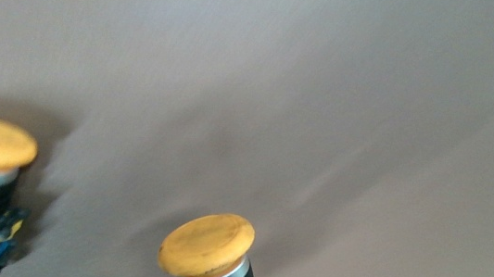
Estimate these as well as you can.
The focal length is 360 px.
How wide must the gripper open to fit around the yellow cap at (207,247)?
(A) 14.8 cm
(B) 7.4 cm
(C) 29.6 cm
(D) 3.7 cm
D

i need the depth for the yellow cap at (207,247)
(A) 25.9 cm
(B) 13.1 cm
B

